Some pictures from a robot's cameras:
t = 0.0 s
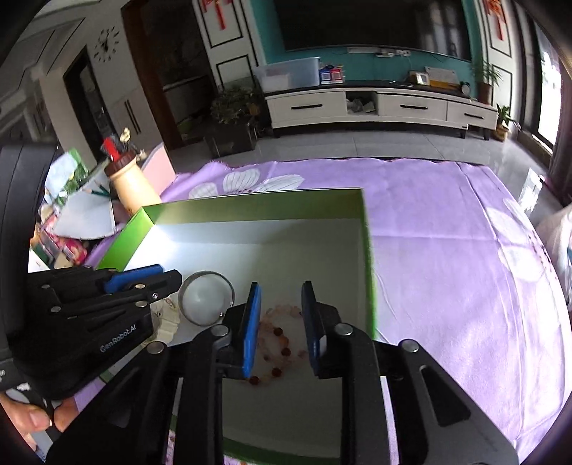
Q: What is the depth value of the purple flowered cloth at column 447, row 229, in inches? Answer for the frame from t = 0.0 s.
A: 8.5 in
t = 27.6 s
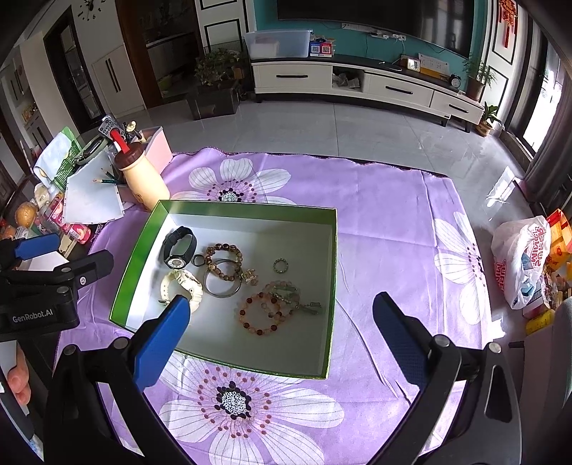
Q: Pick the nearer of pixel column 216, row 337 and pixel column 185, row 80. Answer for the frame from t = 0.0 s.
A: pixel column 216, row 337
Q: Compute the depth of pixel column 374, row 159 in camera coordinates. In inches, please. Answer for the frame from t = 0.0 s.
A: 14.1 in
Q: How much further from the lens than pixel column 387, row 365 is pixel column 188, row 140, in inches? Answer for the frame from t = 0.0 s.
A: 90.6 in
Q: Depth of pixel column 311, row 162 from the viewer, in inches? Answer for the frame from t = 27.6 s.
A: 17.7 in
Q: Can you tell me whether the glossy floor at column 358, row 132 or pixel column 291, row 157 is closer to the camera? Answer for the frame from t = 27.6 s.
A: pixel column 291, row 157
